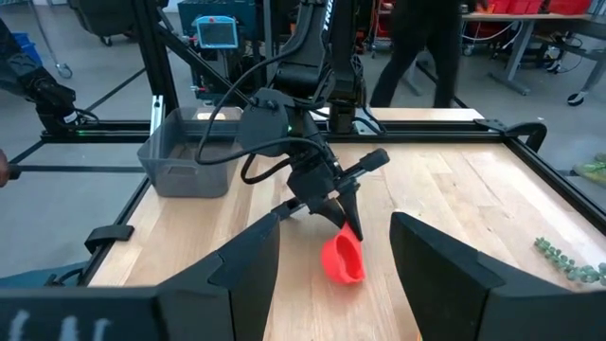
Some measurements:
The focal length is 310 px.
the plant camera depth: 0.377 m
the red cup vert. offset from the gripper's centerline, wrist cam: 0.173 m down
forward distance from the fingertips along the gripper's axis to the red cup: 0.231 m
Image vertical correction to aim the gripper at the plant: down
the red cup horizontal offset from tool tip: 0.037 m right
